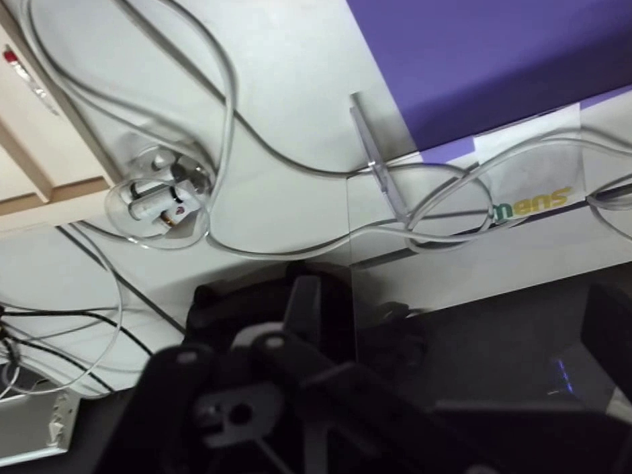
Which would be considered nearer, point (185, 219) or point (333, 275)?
point (185, 219)

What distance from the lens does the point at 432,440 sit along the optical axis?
7.4cm

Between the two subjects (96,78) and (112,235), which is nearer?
(96,78)

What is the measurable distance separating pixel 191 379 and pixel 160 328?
86.1cm

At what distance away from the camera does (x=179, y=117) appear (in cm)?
59.7

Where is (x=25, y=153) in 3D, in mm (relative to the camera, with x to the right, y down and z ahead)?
(-351, -101, 636)

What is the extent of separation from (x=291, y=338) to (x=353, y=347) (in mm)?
768

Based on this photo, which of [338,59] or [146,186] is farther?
[146,186]

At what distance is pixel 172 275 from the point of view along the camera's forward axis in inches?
31.75

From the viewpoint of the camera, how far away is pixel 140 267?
79.4 centimetres

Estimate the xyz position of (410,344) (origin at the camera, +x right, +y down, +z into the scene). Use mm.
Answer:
(160, 183, 823)

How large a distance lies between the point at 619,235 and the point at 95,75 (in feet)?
2.374

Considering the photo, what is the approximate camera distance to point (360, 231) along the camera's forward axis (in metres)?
0.711

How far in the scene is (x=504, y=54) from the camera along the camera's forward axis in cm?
51.2

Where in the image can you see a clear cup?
[162,195]

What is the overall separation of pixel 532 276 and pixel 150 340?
0.687 meters

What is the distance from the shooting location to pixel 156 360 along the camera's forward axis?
109mm

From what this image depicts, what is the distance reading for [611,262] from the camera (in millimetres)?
738
